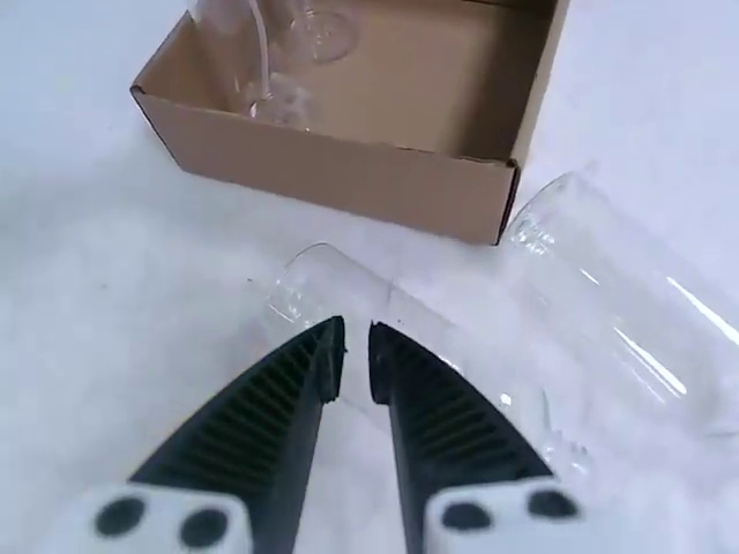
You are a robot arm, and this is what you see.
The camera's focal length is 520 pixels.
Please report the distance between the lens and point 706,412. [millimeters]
Approx. 187 mm
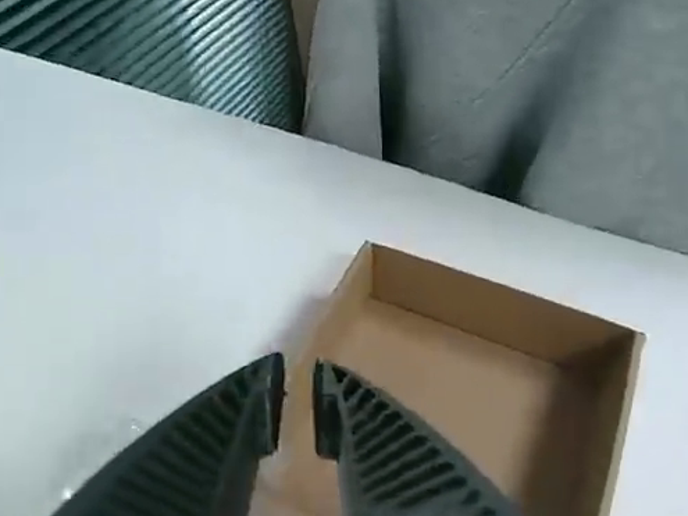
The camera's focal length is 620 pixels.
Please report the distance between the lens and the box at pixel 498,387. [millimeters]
Approx. 350 mm
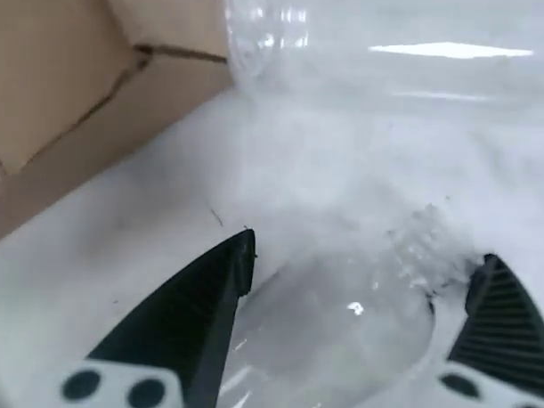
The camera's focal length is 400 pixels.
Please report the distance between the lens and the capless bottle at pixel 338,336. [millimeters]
Approx. 137 mm
